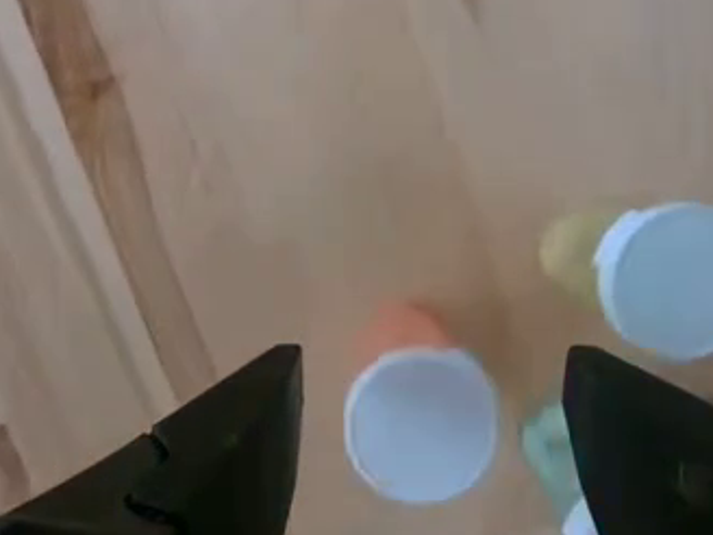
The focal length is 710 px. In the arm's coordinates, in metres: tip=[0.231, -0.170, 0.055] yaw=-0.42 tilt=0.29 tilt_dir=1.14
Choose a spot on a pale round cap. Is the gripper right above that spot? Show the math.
Pale round cap: at (424, 403)
Where the gripper would land: (442, 367)
Gap right in the image ≈ -0.004 m
Gap up in the image ≈ -0.006 m
Image right, in the arm's axes = (cos(yaw), sin(yaw)) = (cos(-0.42), sin(-0.42)) = (0.913, -0.408)
Image up, in the arm's axes = (-sin(yaw), cos(yaw)) = (0.408, 0.913)
Move = gap right × image right + gap up × image up = -0.004 × (0.913, -0.408) + (-0.006) × (0.408, 0.913) = (-0.006, -0.004) m
New position = tip + move = (0.231, -0.170) + (-0.006, -0.004) = (0.225, -0.174) m
Distance to move = √((-0.006)² + (-0.004)²) = 0.007 m
Lined up (within 0.02 m)? 0.007 < 0.02, so yes
